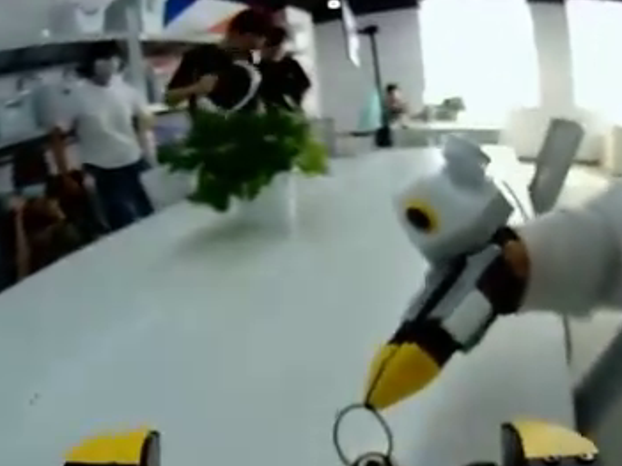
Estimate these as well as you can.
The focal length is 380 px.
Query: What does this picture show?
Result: A robot arm with a yellow-tipped gripper holds a thin dark ring over a white table, with a leafy green plant and several people in the background.
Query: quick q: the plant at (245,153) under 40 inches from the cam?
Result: yes
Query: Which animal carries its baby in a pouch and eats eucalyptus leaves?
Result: A koala
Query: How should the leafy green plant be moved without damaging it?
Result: Hold its base, not the leaves
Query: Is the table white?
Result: Yes, it is white
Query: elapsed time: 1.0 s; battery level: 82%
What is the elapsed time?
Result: 1.0 s
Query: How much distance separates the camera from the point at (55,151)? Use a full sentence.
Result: The point at (55,151) is at a depth of 65.4 inches.
